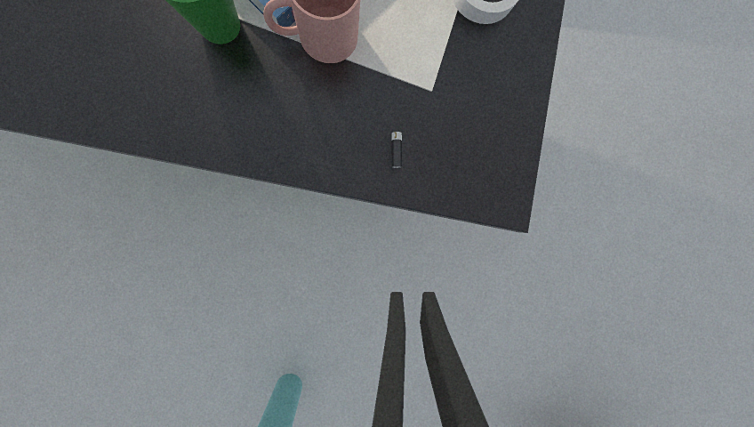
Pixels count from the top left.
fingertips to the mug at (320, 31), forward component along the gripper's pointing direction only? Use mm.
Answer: 323 mm
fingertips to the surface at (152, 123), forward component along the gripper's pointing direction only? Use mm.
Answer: 306 mm
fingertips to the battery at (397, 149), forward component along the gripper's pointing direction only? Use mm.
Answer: 311 mm
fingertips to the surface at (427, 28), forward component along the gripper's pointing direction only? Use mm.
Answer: 428 mm
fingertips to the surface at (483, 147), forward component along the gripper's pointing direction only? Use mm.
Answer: 343 mm
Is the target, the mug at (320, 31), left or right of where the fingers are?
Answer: left
